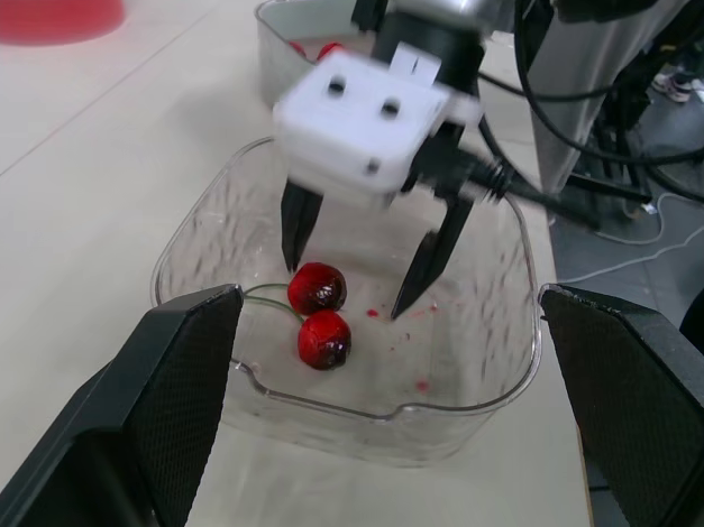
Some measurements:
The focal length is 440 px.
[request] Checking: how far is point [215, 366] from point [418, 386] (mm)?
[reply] They're about 172 mm apart.
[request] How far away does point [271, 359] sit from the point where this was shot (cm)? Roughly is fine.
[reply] It's 24 cm away.
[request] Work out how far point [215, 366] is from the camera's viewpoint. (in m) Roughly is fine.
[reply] Approximately 0.08 m.
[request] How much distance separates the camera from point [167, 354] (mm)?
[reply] Depth: 65 mm.
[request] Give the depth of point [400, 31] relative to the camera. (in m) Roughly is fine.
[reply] Somewhere near 0.18 m.
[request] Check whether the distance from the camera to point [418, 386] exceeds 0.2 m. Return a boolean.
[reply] True
